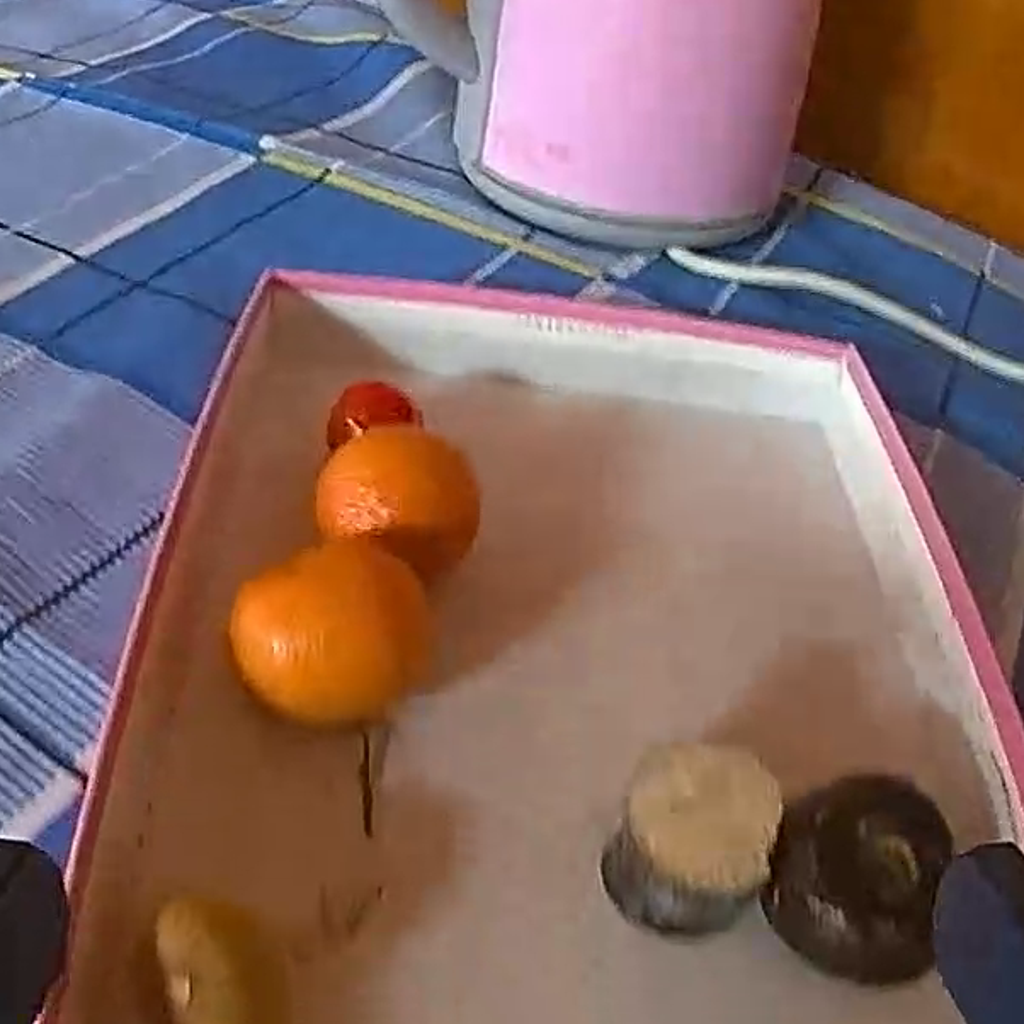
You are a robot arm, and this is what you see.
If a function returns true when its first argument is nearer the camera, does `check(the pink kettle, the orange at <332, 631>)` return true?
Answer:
no
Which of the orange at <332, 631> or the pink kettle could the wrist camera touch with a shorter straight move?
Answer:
the orange
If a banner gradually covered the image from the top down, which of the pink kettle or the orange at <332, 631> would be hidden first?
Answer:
the pink kettle
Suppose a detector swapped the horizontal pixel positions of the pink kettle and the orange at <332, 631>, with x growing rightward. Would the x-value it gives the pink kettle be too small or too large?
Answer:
too small
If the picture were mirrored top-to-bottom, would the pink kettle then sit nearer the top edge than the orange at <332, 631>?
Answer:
no
